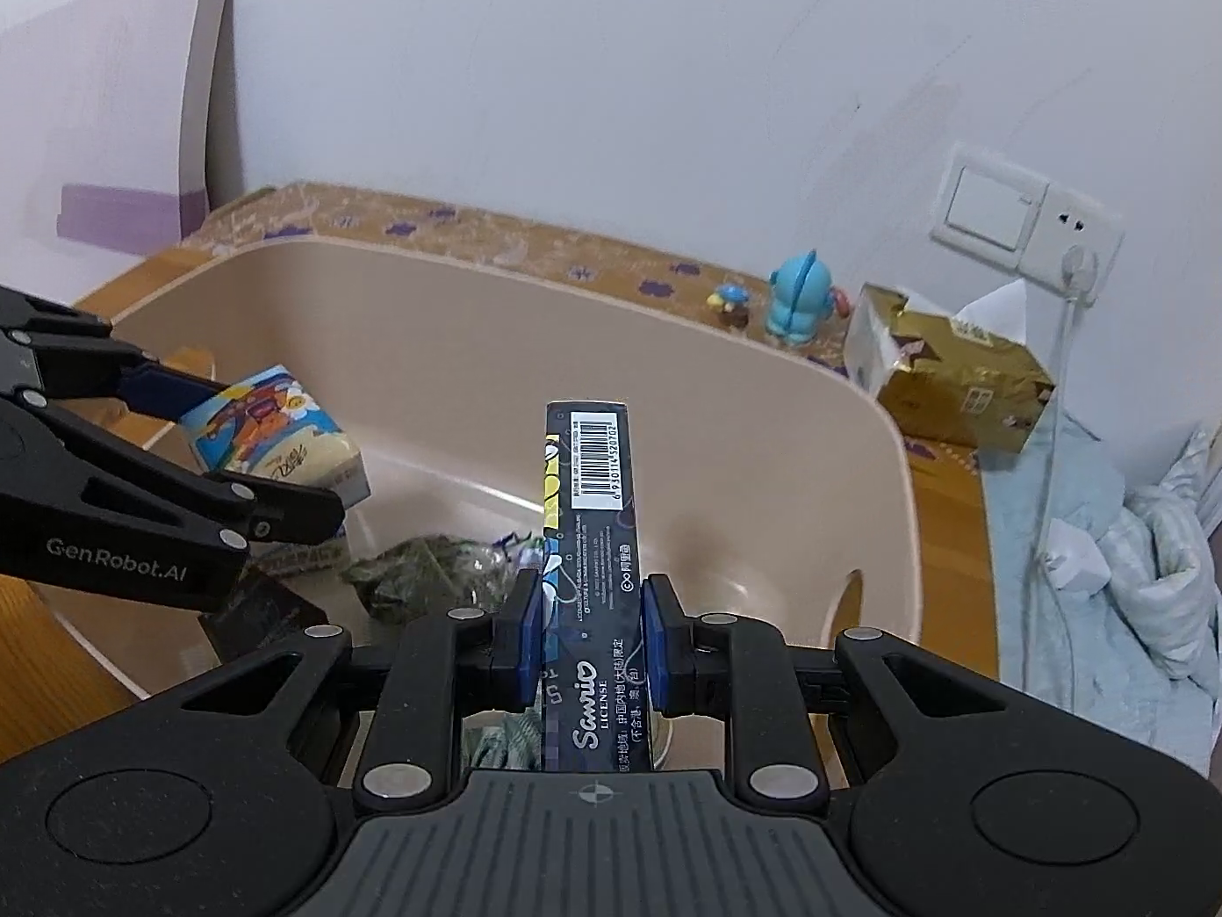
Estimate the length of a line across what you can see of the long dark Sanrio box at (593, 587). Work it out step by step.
Actual span: about 1.9 cm
Endpoints: (546, 587), (640, 587)
Apparent span = 640 - 546 = 94 px
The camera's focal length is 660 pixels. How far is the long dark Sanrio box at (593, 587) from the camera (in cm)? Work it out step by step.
Depth = focal length * actual span / apparent span = 660 * 1.9 / 94 = 13.3 cm
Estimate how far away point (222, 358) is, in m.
0.280
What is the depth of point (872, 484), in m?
0.213
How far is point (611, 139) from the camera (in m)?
0.552
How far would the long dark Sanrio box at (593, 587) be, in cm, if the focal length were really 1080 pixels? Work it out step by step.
Depth = focal length * actual span / apparent span = 1080 * 1.9 / 94 = 21.8 cm
